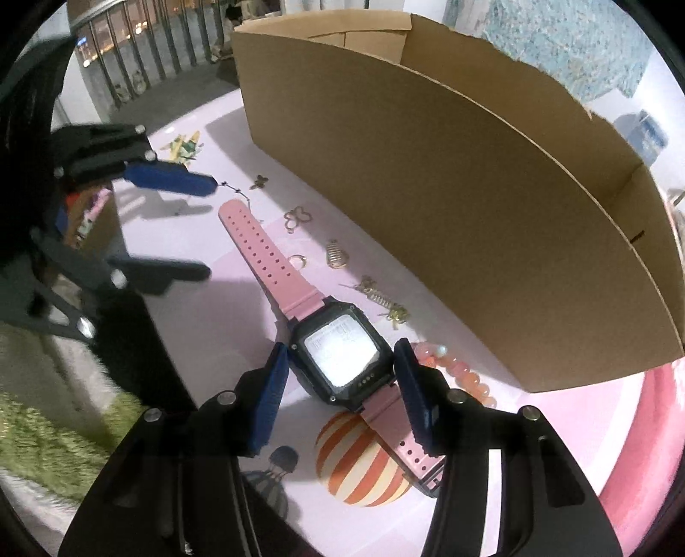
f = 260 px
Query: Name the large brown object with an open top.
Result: It is a cardboard box.
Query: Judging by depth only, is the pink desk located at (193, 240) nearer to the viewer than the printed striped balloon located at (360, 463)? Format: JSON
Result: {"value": false}
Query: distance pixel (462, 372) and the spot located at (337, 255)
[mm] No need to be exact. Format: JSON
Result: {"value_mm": 110}
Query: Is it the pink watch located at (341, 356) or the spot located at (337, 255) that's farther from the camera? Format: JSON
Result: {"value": "spot located at (337, 255)"}
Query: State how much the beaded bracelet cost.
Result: Can't tell from a photo.
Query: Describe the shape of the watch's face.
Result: The watch's face is a square with cut corners.
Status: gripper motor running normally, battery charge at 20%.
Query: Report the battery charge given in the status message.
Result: 20%
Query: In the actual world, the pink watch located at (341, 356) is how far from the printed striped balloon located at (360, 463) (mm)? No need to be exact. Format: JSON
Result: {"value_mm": 66}
